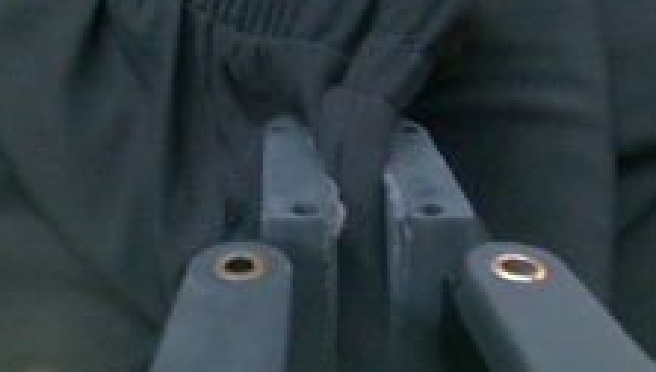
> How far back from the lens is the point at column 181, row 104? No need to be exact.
0.16 meters.
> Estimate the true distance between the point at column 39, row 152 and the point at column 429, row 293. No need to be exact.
0.12 meters.
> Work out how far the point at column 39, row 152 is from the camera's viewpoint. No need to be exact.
0.16 meters.
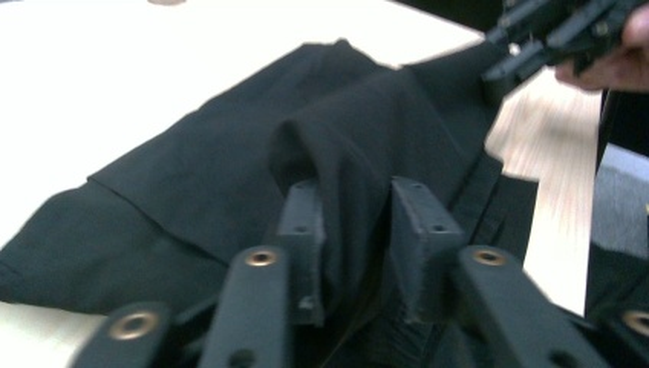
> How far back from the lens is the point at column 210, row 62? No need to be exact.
0.34 meters.
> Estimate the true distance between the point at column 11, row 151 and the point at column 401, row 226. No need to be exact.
0.29 meters.
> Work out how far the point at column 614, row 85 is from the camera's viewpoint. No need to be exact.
0.27 meters.
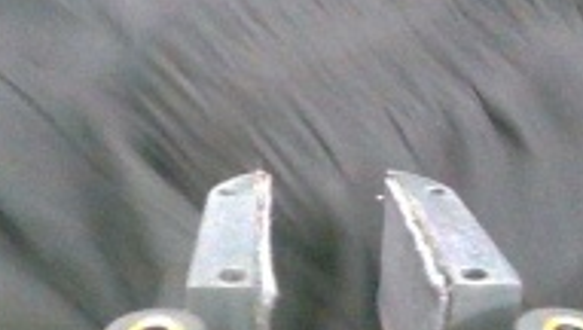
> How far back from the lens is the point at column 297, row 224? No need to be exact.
0.18 meters.
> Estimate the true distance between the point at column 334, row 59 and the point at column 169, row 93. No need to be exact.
0.06 meters.
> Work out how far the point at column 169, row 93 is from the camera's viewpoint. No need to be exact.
0.19 meters.
